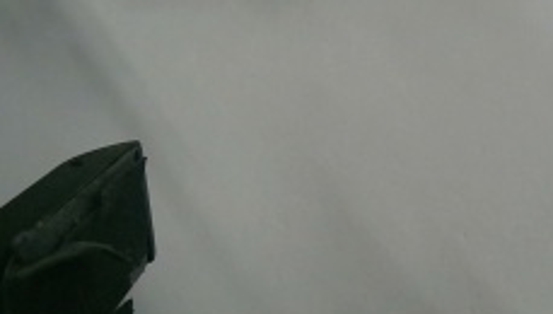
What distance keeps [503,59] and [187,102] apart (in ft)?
0.439

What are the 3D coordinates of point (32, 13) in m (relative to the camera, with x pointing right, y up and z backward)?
(-0.106, 0.064, -0.247)

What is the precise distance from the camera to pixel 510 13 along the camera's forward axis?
0.220 metres

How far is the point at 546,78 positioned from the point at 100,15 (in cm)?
19.6

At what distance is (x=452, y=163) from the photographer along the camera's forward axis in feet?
0.643

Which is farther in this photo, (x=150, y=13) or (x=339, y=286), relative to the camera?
(x=150, y=13)

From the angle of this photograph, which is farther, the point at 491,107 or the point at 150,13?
the point at 150,13

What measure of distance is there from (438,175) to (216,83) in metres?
0.098

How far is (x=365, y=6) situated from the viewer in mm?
230

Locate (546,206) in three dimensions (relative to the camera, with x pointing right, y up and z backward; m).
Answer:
(0.101, -0.019, -0.185)

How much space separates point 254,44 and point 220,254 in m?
0.090

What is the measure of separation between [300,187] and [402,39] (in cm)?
7.9

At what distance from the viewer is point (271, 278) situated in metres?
0.188

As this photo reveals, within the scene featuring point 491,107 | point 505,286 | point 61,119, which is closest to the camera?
point 505,286

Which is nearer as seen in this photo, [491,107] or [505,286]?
[505,286]

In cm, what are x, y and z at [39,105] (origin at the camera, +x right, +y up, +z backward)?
(-9.4, 2.1, -22.8)

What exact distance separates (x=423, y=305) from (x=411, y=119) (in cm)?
7.2

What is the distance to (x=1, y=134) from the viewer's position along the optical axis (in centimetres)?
22.4

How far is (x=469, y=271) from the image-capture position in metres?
0.180

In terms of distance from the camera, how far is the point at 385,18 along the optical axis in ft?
0.743

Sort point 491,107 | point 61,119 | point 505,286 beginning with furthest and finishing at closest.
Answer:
1. point 61,119
2. point 491,107
3. point 505,286

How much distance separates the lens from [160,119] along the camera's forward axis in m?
0.219

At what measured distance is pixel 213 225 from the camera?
19.9cm
